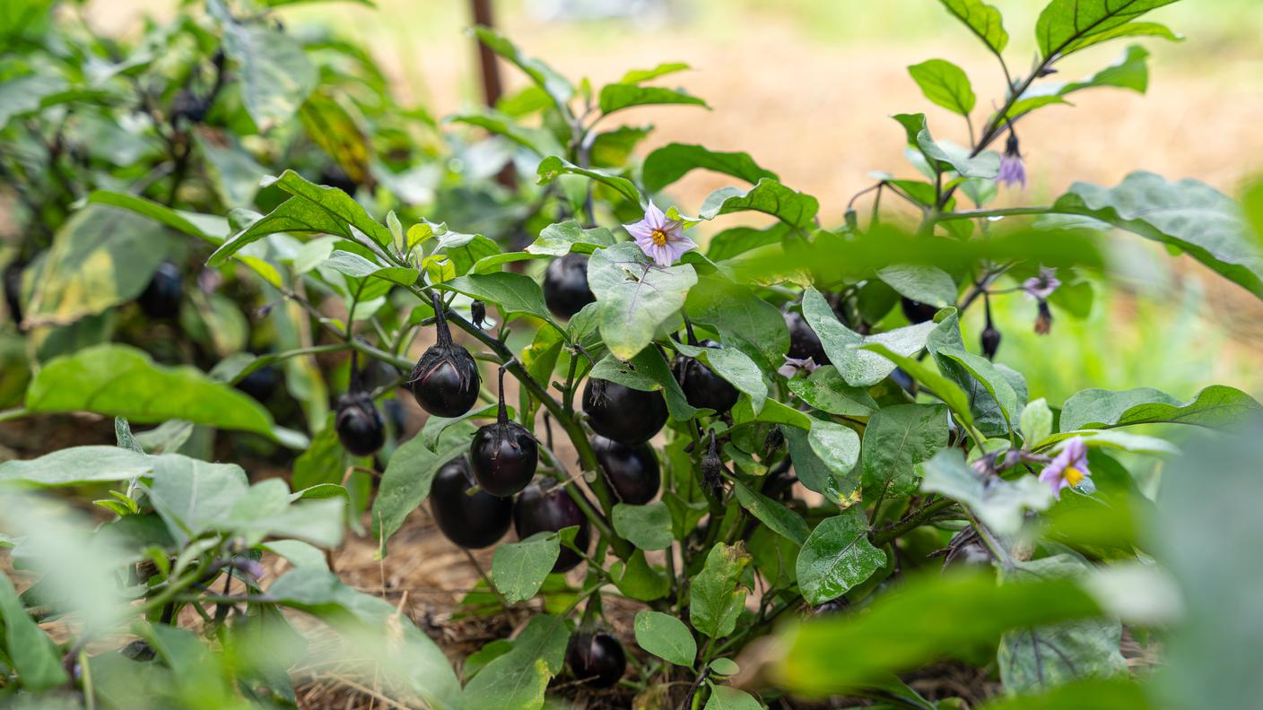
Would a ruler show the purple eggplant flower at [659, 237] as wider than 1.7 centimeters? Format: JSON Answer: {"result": true}
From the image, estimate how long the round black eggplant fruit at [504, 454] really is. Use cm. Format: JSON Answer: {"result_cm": 8.6}
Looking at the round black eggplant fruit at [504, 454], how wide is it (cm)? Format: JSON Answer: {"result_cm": 4.6}
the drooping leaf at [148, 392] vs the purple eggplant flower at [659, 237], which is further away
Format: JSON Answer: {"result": "purple eggplant flower"}
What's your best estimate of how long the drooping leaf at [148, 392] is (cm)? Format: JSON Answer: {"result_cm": 14.8}
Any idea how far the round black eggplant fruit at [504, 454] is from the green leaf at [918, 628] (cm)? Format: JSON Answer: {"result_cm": 35.9}
